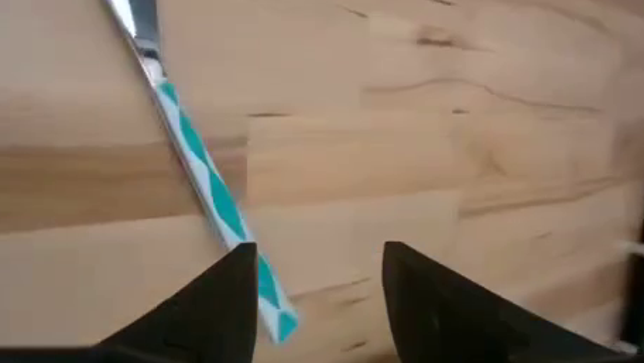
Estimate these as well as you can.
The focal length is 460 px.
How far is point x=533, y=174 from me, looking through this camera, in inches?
13.3 in
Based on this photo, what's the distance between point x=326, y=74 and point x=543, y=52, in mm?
190 mm
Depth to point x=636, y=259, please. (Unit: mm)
484 mm
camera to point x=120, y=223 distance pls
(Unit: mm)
161 mm
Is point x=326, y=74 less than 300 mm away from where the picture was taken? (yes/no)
yes
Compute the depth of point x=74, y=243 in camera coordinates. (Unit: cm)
15.2 cm
